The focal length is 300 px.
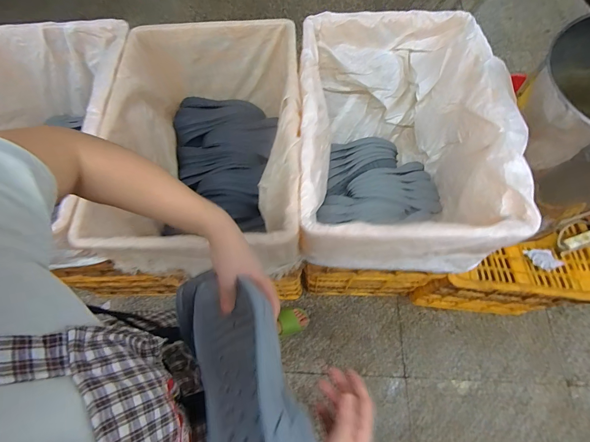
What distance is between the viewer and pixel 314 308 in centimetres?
130.1

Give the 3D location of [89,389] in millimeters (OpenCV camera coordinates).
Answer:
(-141, 116, 205)

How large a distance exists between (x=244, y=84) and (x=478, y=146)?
766 millimetres

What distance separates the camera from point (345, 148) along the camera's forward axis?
3.395ft

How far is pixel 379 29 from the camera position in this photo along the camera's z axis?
33.62 inches

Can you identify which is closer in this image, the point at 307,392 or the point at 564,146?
the point at 564,146

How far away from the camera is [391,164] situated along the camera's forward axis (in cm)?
101.8

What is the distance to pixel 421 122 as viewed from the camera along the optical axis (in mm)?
965

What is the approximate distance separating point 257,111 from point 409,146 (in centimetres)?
57.3

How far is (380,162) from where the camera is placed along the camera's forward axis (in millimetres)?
1008

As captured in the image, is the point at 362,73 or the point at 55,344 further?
the point at 362,73

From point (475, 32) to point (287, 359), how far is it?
1.27 metres

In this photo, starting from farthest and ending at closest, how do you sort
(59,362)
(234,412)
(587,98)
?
(587,98) → (234,412) → (59,362)

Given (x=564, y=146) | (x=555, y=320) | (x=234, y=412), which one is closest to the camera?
(x=234, y=412)

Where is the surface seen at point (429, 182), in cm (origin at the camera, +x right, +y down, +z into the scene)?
(45.0, -13.0, 99.9)

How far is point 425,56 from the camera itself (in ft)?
2.98

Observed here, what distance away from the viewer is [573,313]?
1264mm

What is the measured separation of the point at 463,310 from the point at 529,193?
0.83 metres

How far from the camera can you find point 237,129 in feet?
3.47

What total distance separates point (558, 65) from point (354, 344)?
113.2 centimetres

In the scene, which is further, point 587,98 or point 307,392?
point 307,392

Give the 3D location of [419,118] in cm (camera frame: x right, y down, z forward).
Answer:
(40.1, -33.1, 96.5)

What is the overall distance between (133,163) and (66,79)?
947 mm
